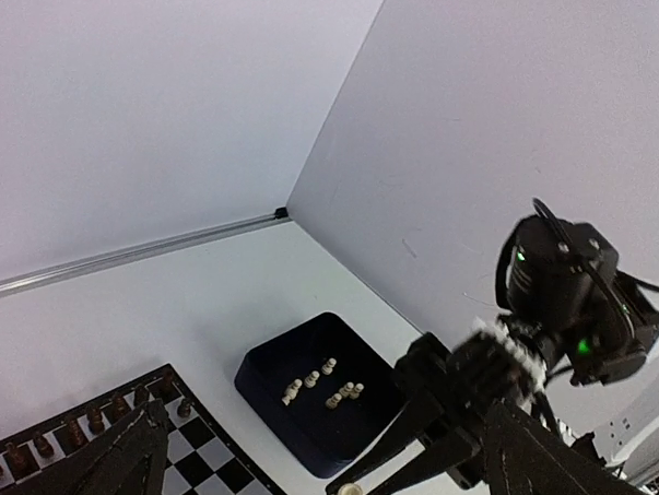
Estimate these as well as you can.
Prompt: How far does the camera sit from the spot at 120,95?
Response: 396 mm from the camera.

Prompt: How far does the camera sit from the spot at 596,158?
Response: 496 mm from the camera.

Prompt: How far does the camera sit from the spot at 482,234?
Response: 643 mm from the camera.

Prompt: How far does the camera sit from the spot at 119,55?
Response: 358 mm from the camera.

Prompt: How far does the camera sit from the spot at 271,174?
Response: 763 mm from the camera.

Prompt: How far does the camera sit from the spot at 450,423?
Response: 180 mm from the camera.

